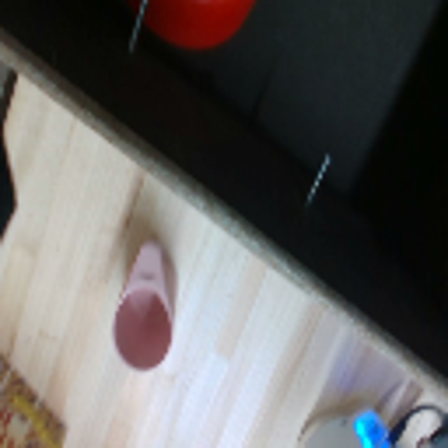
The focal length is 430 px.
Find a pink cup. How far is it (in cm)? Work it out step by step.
Position in the image: (145, 320)
Endpoints: (120, 306), (169, 306)
Size in pixels = 169 − 120 = 49 px
Real size ≈ 6.6 cm
Depth = focal length × real size ÷ size in pixels = 430 × 6.6 ÷ 49 = 57.9 cm
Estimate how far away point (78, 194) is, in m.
0.596
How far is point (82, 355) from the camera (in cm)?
64.8
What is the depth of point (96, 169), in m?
0.589
